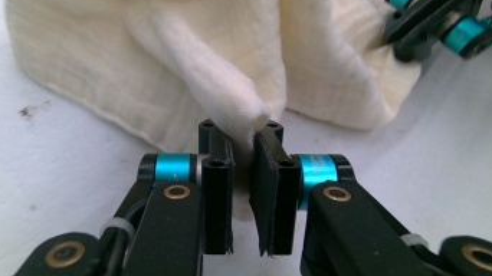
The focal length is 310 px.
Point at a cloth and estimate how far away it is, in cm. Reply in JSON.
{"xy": [176, 39], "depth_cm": 9.8}
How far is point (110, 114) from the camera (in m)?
0.129
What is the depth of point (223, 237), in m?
0.081
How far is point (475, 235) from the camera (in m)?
0.131
